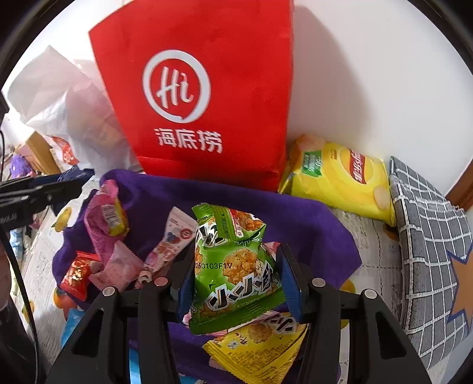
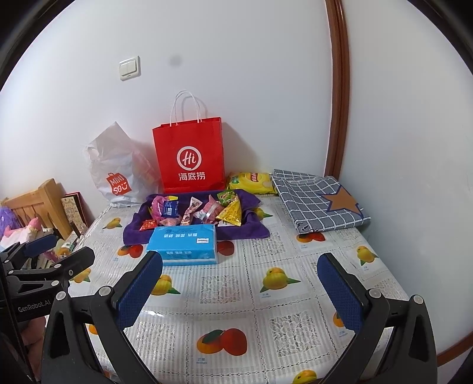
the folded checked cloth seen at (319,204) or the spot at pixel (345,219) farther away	the folded checked cloth seen at (319,204)
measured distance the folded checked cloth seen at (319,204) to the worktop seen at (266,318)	410 mm
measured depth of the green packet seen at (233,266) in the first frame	85 mm
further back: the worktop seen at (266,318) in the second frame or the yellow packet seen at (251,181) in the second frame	the yellow packet
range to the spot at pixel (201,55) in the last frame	470 mm
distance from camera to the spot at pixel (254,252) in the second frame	423 mm
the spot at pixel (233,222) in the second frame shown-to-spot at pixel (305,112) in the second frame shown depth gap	161 mm
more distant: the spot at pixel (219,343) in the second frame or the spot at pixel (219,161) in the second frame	the spot at pixel (219,161) in the second frame
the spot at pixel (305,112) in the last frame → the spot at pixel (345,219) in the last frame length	432 mm
